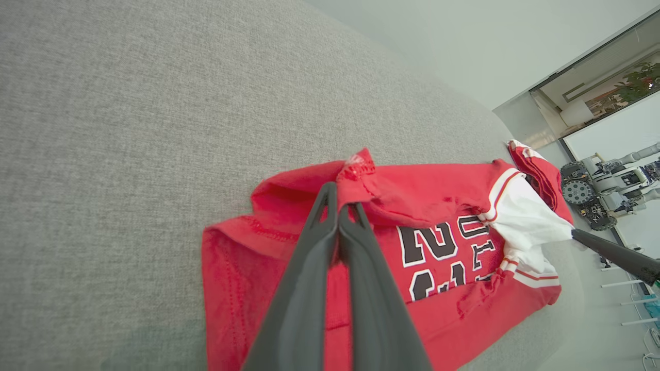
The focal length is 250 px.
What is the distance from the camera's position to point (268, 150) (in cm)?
17.6

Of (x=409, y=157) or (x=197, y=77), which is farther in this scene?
(x=409, y=157)

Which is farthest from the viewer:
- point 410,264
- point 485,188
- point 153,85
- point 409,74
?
point 409,74

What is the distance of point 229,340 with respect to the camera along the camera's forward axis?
11.8 cm

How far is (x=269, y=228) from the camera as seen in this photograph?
0.144 m

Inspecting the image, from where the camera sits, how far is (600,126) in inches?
114.83

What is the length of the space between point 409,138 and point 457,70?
73.6 centimetres

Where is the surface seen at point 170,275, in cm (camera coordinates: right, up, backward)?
(-7.6, -4.8, -11.8)

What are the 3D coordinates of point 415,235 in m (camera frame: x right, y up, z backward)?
(0.075, -0.051, -0.220)

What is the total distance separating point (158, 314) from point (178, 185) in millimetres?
63

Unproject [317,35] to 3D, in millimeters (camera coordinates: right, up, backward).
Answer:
(-13, 160, -282)

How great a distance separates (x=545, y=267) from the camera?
30.4 cm

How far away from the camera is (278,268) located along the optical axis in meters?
0.141

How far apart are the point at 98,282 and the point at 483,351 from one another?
0.283 meters

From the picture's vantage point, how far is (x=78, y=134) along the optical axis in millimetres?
119

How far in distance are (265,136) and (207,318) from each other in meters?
0.115

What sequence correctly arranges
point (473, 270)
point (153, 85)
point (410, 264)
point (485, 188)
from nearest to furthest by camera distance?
1. point (153, 85)
2. point (410, 264)
3. point (473, 270)
4. point (485, 188)

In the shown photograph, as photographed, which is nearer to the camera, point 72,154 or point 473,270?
point 72,154

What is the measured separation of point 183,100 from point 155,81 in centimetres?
2.0

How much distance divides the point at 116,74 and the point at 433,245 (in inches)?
10.46

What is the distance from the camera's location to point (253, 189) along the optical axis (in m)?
0.158

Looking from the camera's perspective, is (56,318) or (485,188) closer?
(56,318)

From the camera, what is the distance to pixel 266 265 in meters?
0.141
